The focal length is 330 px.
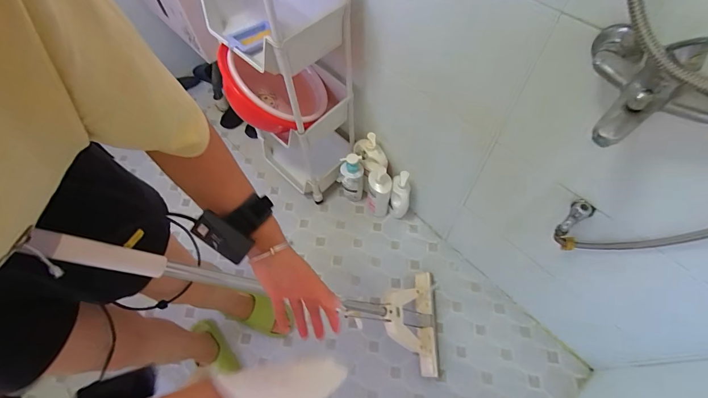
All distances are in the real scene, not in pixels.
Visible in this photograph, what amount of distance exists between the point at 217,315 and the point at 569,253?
3.460ft

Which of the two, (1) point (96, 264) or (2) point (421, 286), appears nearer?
(1) point (96, 264)

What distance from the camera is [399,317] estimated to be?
0.91 metres

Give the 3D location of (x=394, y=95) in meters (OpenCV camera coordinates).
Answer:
(0.120, -0.310, 0.986)

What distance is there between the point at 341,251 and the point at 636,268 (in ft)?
2.69

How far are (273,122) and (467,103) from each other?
0.53 m

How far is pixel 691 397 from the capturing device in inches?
32.28

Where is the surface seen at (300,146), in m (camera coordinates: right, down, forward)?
(-0.203, -0.199, 1.245)

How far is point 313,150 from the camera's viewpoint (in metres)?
1.25

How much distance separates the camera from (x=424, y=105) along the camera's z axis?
0.96 meters

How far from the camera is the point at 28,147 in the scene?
0.22 metres

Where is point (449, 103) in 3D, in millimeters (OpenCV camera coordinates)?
(267, -266, 919)

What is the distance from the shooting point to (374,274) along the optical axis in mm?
1163

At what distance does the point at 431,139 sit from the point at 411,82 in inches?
7.27

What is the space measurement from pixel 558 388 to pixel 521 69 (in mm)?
910

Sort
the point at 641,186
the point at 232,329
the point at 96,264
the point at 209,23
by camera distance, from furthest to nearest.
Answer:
the point at 232,329
the point at 209,23
the point at 641,186
the point at 96,264

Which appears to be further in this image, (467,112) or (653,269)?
(467,112)

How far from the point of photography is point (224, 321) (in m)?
1.09

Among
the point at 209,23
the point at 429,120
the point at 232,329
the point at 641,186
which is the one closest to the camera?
the point at 641,186

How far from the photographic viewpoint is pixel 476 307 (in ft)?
3.58

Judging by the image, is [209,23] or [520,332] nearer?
[209,23]

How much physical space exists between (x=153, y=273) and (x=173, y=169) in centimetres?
19.1

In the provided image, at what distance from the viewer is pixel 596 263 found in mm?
736
